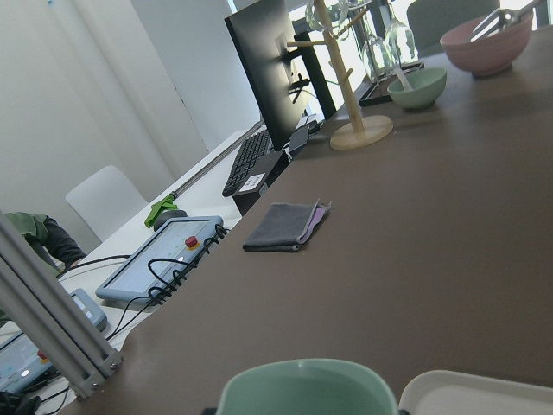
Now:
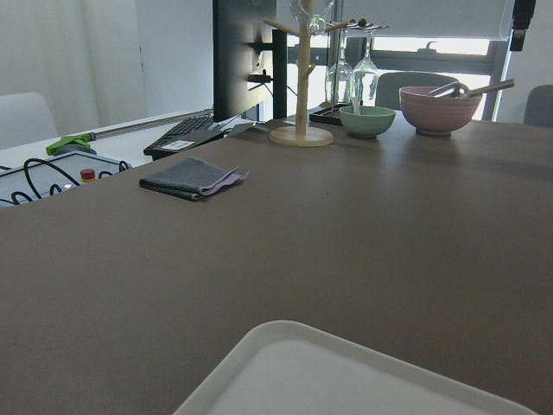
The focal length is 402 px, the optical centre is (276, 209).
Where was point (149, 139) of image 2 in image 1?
[222, 178]
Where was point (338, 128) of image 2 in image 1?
[391, 105]
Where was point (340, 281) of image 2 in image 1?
[462, 305]
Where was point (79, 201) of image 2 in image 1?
[204, 285]
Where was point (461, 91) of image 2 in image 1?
[507, 16]
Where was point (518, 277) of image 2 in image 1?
out of view
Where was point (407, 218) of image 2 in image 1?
[502, 202]
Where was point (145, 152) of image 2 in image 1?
[224, 195]
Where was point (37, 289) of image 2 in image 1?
[215, 390]
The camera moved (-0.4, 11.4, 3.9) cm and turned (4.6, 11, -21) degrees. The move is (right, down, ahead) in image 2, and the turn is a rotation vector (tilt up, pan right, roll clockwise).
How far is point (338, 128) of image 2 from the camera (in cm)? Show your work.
In image 1: (391, 105)
Lens distortion: small
Without the rotation = (391, 105) rotated by (-4.6, -11, 21) degrees = (333, 173)
Disparity in y = 173 - 128 = 45 px
Pixels from centre = 173 - 209 = -36 px
Depth = (focal length · move down - pixels from centre · move ahead) / disparity = (402 · 11.4 - (-36) · 3.9) / 45 = (4582.8 - (-140.4)) / 45 = 4723.2 / 45 = 105.0 cm
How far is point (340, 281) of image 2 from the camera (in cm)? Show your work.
In image 1: (462, 305)
Lens distortion: small
Without the rotation = (462, 305) rotated by (-4.6, -11, 21) degrees = (330, 378)
Disparity in y = 378 - 281 = 97 px
Pixels from centre = 378 - 209 = 169 px
Depth = (focal length · move down - pixels from centre · move ahead) / disparity = (402 · 11.4 - 169 · 3.9) / 97 = (4582.8 - 659.1) / 97 = 3923.7 / 97 = 40.5 cm
